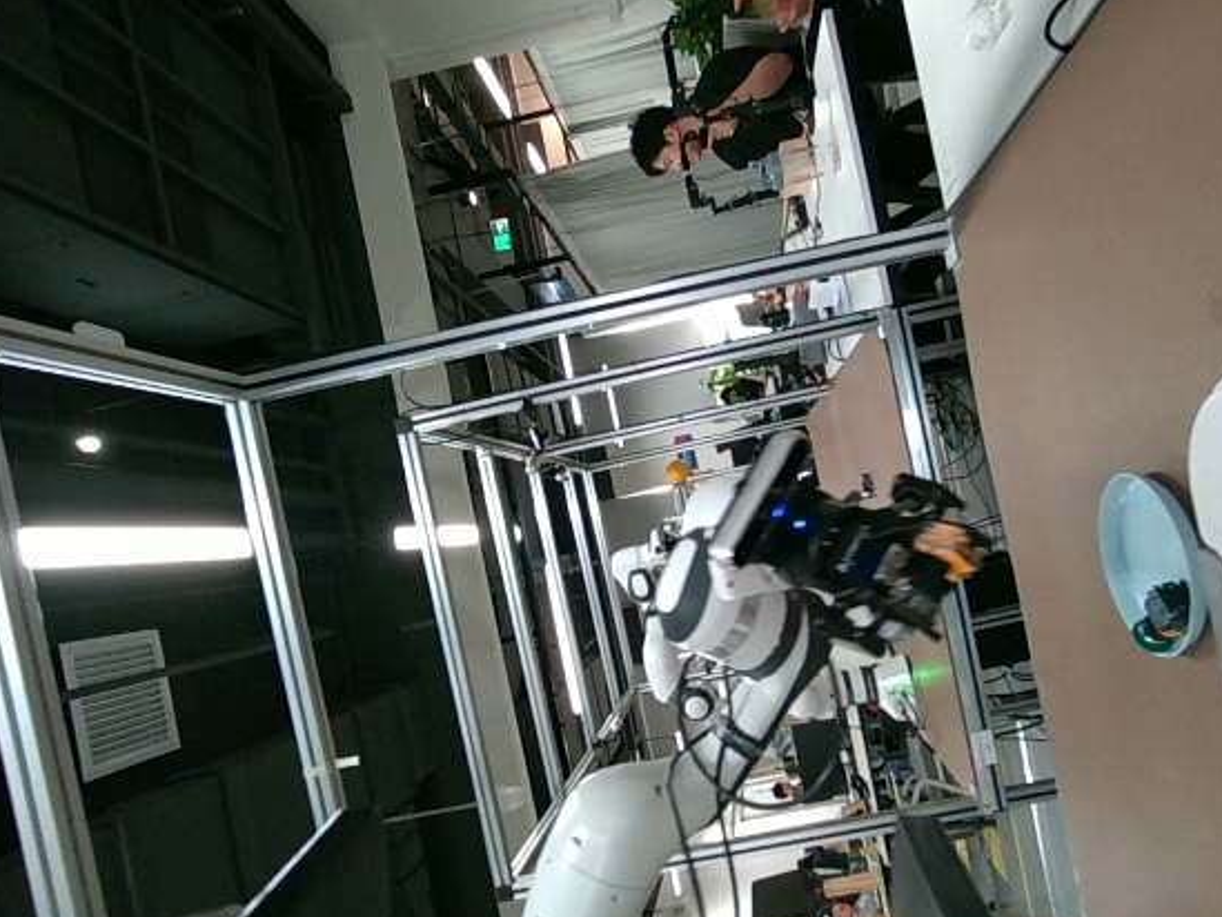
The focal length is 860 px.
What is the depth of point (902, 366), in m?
1.997
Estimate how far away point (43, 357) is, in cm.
101.2
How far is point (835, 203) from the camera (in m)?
2.372
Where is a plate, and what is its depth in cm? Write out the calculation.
Location: (1147, 528)
Edges: (1140, 476), (1164, 655)
Size in the image = √((1164 − 1140)² + (655 − 476)²) = 181 px
True size ≈ 17.7 cm
Distance from the camera = focal length × true size / size in the image = 860 × 17.7 / 181 = 84.1 cm
